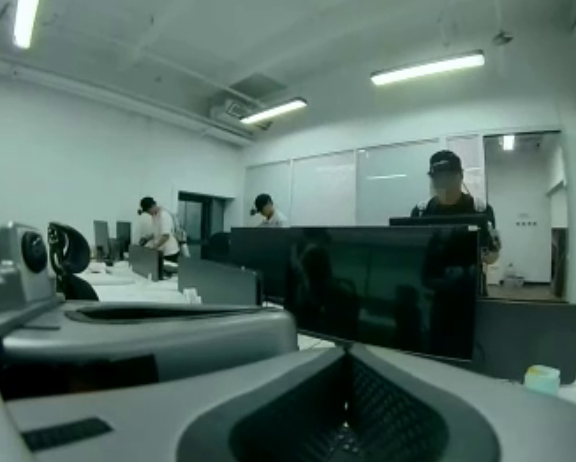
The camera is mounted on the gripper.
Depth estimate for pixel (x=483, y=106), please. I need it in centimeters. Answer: 228.1 cm
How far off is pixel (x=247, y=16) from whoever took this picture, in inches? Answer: 105.1 in
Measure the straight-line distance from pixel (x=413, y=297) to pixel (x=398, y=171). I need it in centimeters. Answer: 277.1 cm
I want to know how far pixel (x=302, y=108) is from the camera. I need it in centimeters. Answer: 412.0 cm
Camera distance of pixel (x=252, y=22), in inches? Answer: 108.9 in
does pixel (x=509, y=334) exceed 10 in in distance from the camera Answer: Yes
